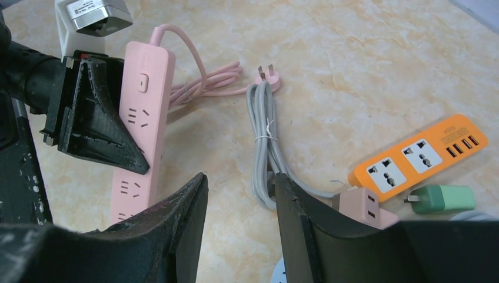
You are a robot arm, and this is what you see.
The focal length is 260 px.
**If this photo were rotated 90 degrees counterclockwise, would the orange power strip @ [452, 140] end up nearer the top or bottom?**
Top.

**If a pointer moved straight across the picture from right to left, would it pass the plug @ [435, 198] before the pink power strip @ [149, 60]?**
Yes.

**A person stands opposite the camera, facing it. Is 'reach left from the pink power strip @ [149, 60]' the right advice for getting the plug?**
Yes.

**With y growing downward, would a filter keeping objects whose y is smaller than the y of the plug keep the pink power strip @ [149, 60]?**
Yes.

